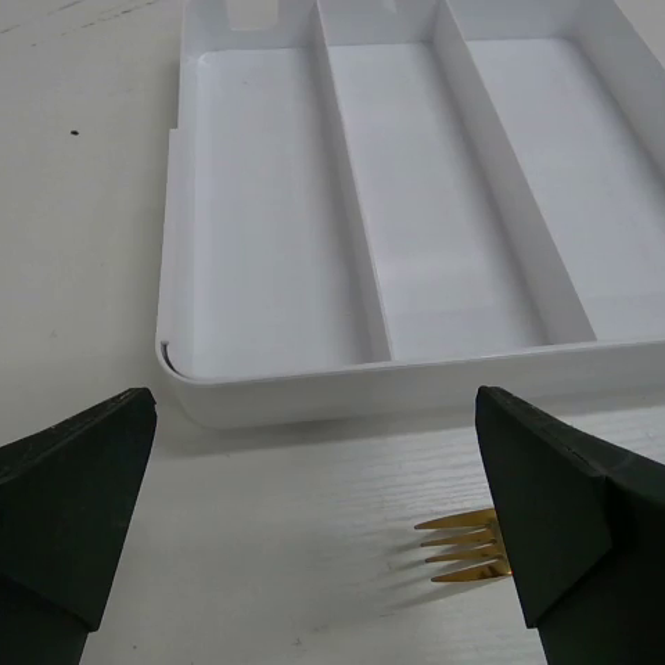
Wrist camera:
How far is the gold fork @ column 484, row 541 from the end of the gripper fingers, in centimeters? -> Close to 9.3 centimeters.
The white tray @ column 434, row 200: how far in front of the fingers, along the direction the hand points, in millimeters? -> About 149 millimeters.
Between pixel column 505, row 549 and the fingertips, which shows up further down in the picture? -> Pixel column 505, row 549 is further down in the picture.
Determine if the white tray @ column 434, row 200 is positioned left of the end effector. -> No.
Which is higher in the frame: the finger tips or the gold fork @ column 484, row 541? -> In the frame, the finger tips appear higher than the gold fork @ column 484, row 541.
